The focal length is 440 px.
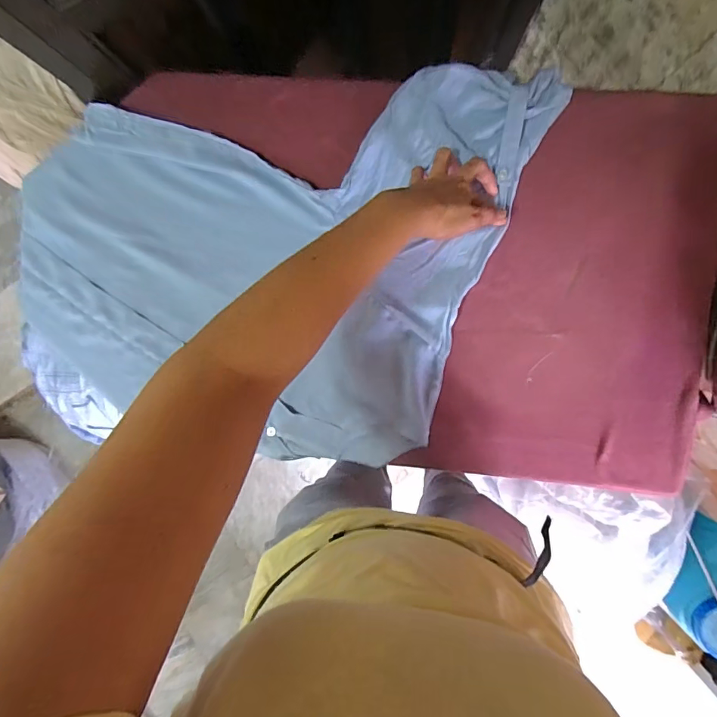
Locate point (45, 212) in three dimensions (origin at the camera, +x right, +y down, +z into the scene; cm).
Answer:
(-39.0, -18.3, 56.1)

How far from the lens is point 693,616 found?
3.208ft

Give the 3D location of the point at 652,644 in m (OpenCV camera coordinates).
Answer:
(0.798, 0.772, 1.188)

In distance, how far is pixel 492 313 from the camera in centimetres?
52.5

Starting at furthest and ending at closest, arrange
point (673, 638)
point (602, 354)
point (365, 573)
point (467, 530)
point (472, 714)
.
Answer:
point (673, 638), point (602, 354), point (467, 530), point (365, 573), point (472, 714)

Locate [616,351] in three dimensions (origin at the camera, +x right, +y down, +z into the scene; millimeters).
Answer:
(308, -9, 515)

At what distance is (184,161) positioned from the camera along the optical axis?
0.532m

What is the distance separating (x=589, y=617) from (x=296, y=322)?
1.461 metres

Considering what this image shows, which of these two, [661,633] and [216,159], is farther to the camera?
[661,633]

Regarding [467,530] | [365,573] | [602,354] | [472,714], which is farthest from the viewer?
[602,354]

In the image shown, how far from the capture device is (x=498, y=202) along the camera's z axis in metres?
0.507

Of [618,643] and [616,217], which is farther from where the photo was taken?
[618,643]

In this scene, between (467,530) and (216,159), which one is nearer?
(467,530)

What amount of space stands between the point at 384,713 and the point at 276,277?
0.266 metres

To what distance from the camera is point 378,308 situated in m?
0.531

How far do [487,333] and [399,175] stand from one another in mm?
216

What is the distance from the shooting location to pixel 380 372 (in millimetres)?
545

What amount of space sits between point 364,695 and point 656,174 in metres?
0.553

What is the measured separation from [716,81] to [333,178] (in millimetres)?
539

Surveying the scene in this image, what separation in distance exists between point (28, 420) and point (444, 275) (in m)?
1.636

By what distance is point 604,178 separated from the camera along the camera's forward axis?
0.493m

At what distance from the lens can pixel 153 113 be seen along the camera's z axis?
52.6 centimetres

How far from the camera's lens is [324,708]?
21.1 centimetres
